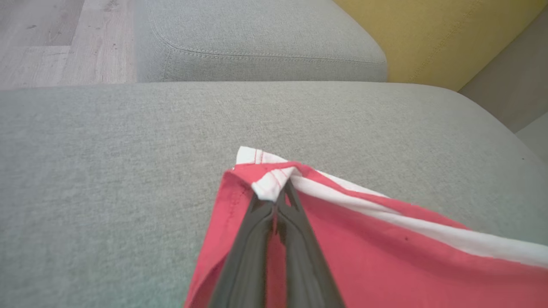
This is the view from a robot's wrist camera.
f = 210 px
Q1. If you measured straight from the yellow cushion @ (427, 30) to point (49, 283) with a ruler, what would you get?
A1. 72.2 cm

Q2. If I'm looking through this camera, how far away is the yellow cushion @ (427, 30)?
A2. 48.3 cm

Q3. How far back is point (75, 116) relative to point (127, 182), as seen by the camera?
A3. 2.5 cm

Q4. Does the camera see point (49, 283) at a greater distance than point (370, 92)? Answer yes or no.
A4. no

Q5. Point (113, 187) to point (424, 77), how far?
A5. 69.8 cm

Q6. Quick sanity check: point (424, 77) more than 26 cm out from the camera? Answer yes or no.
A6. yes

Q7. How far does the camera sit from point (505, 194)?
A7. 23.1 cm

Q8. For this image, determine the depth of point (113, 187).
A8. 12.4 cm

